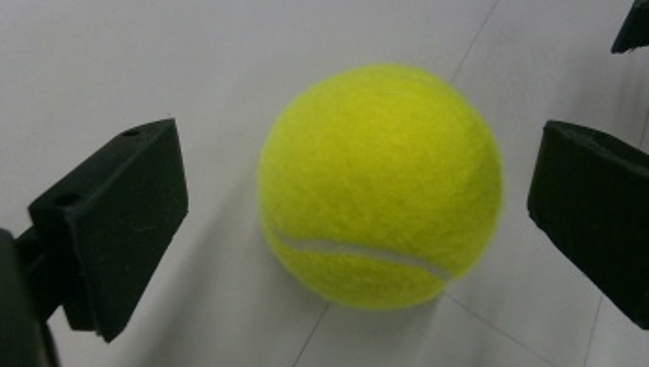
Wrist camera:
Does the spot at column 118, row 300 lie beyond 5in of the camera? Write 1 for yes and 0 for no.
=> 0
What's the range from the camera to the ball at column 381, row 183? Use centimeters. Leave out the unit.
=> 8.4
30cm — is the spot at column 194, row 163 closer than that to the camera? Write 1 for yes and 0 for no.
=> 1
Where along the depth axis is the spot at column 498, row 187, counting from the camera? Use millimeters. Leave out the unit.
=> 97
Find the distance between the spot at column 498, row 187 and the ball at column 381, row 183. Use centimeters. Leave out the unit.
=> 3.4
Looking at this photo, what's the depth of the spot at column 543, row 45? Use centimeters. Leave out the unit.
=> 20.1
